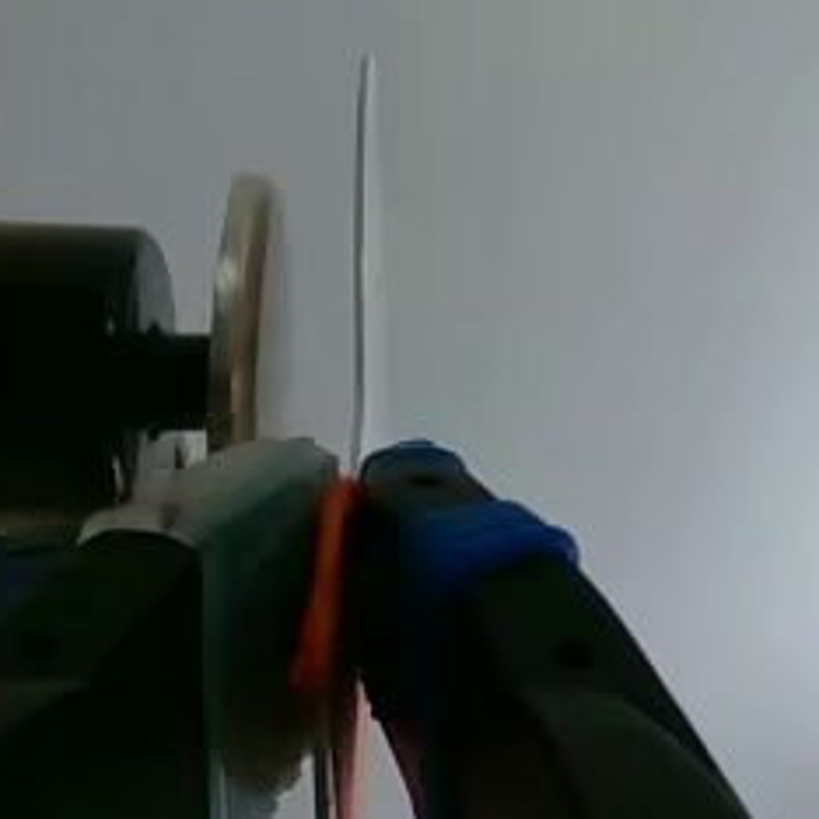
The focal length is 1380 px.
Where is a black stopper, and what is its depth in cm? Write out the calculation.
Pixel: (40, 362)
Edges: (45, 225), (45, 530)
Size in pixels = 530 - 225 = 305 px
Real size: about 3.5 cm
Depth = focal length * real size / size in pixels = 1380 * 3.5 / 305 = 15.8 cm
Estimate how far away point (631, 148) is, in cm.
128.3
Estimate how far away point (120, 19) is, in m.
1.145
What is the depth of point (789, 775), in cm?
253.1
